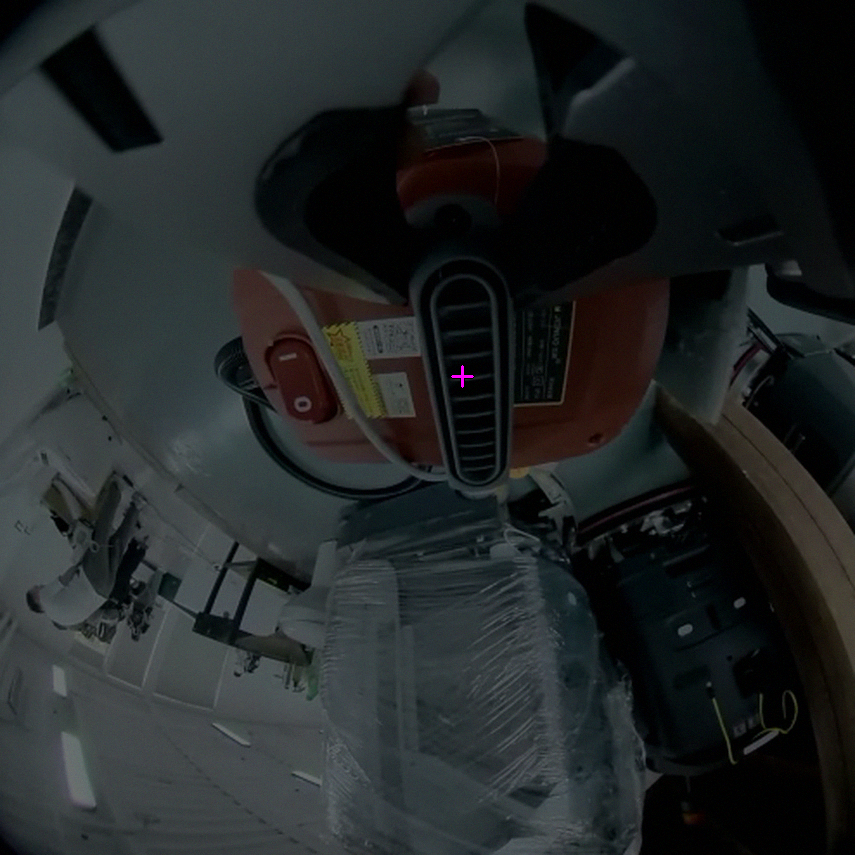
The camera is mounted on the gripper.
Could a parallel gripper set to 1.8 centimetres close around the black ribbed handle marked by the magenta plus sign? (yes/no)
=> no
